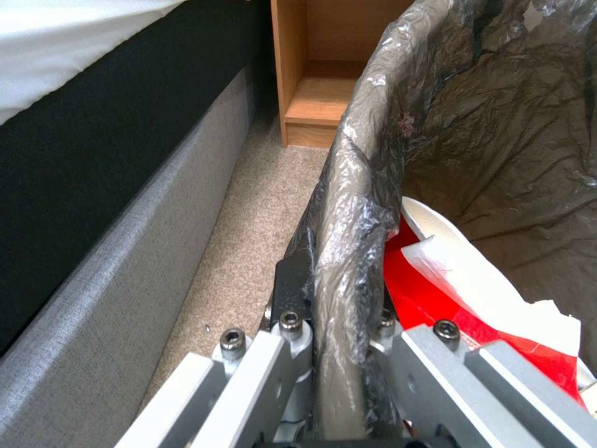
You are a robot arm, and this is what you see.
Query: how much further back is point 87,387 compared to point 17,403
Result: Roughly 68 millimetres.
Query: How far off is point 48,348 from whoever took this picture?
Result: Roughly 298 millimetres.
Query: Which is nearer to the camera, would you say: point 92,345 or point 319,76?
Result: Point 92,345.
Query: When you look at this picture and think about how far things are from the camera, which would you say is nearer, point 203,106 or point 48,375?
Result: Point 48,375.
